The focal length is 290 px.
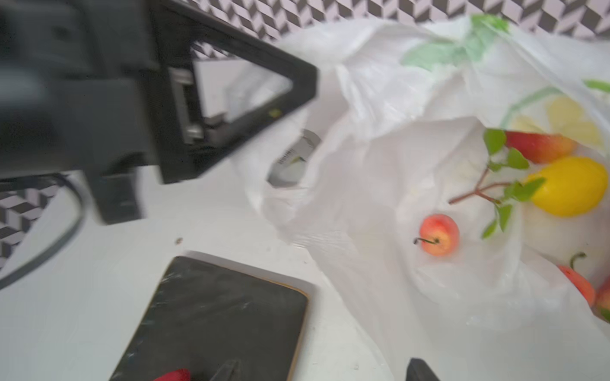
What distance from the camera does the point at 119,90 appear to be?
9.6 cm

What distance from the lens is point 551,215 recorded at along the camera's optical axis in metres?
0.286

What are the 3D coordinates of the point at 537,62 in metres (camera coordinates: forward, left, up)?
(0.133, -0.104, 0.054)

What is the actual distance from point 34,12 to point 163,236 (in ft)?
1.255

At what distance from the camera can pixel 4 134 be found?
9.0 cm

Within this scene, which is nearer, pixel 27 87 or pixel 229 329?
pixel 27 87

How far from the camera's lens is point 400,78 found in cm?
15.4

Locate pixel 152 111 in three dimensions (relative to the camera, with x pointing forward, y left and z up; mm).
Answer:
(113, 58, 28)

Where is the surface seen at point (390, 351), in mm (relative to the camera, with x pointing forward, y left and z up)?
(266, -81, -143)

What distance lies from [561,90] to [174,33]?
16.9 centimetres

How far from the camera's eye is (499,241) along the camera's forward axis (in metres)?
0.286

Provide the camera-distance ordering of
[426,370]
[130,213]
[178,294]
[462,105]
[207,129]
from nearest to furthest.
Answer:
[426,370], [130,213], [207,129], [462,105], [178,294]

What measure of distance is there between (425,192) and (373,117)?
200 mm

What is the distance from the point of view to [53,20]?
0.081 metres

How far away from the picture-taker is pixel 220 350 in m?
0.303

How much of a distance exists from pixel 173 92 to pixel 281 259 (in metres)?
0.258

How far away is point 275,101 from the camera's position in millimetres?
149

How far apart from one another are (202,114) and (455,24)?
0.415ft

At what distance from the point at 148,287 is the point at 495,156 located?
454 millimetres

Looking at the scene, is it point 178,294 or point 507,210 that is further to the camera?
point 178,294

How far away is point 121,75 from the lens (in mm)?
96

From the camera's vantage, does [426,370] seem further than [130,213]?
No

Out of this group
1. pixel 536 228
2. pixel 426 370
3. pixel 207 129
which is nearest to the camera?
pixel 426 370
